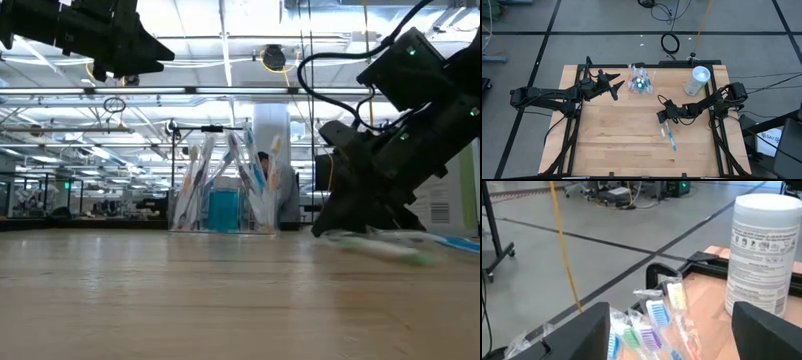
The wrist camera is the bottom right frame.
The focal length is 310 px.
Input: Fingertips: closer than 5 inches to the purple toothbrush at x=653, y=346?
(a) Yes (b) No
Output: b
